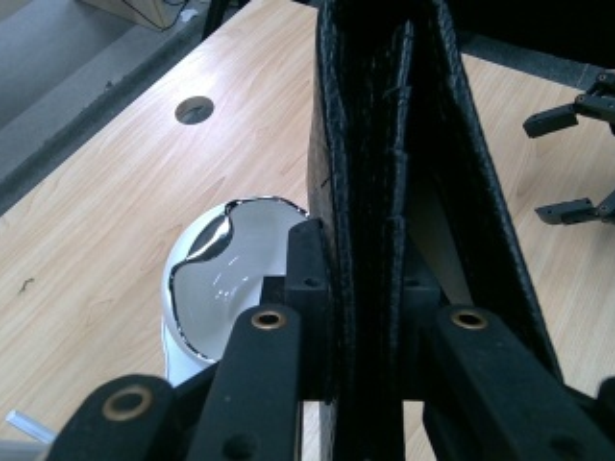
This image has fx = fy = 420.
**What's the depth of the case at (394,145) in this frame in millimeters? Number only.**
81

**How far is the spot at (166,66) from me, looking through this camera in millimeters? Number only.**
1494

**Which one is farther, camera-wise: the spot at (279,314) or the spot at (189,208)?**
spot at (189,208)

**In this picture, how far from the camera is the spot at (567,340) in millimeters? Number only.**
342

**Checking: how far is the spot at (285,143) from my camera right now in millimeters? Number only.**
475

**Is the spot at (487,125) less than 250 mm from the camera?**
no

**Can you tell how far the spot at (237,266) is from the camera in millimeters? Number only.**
353

